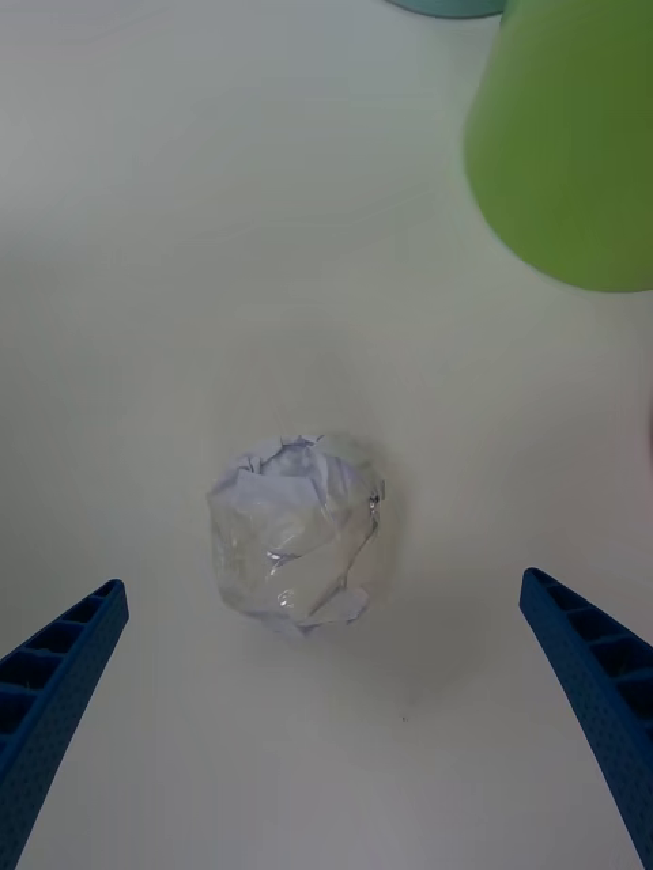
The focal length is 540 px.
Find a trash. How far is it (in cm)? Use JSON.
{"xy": [286, 536], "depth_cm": 18.2}
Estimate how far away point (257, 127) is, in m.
0.280
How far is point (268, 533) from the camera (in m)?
0.184
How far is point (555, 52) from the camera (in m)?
0.181
